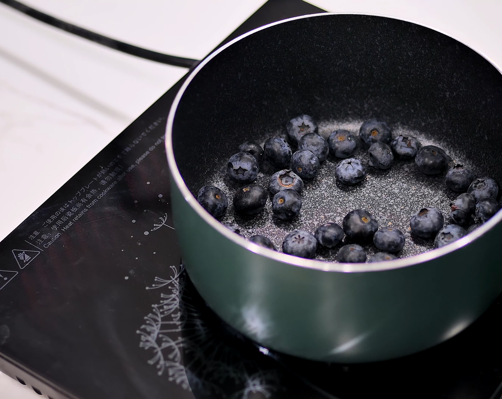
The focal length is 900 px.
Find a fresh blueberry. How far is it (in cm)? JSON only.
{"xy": [426, 222], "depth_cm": 42.0}
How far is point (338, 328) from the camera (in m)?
0.348
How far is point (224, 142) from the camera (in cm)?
46.3
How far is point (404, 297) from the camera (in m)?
0.338
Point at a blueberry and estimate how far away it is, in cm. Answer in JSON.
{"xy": [250, 199], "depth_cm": 43.3}
